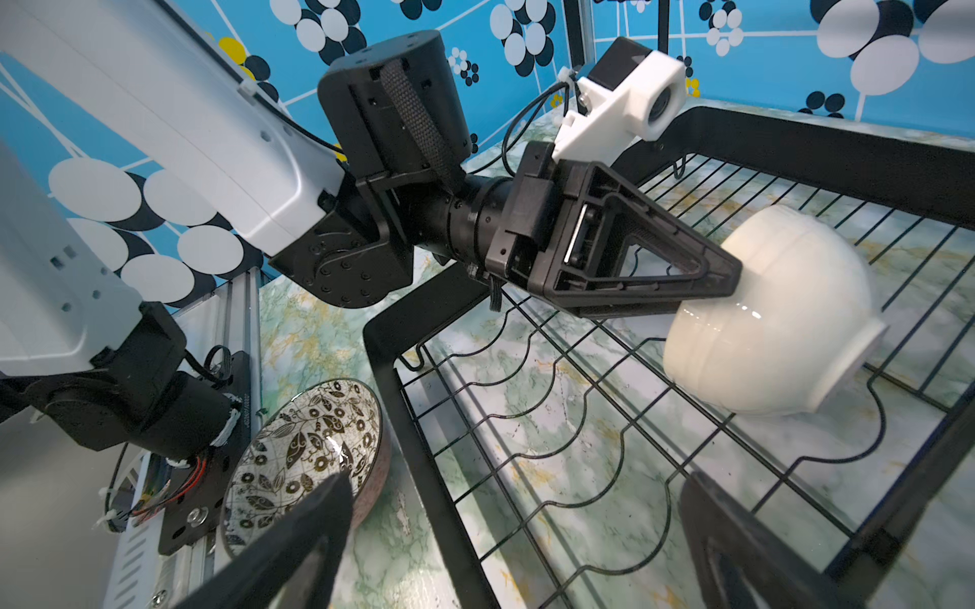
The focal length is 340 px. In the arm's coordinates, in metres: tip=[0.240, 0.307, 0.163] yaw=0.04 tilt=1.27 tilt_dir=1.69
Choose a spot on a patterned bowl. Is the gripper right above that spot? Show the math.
Patterned bowl: pixel (326, 434)
Where the gripper would land: (569, 583)
Offset right in the image ≈ -0.194 m
Offset up in the image ≈ 0.096 m
Image right, in the arm's axes = (cos(yaw), sin(yaw)) = (cos(0.04), sin(0.04)) = (0.999, 0.040)
Image up, in the arm's axes = (-sin(yaw), cos(yaw)) = (-0.040, 0.999)
Move = offset right · image right + offset up · image up = -0.194 · (0.999, 0.040) + 0.096 · (-0.040, 0.999) = (-0.198, 0.088) m
New position = tip + move = (0.240, 0.307) + (-0.198, 0.088) = (0.042, 0.395) m
Length of the move = √((-0.198)² + 0.088²) = 0.217 m
Lined up (within 0.02 m)? 0.217 ≥ 0.02, so no
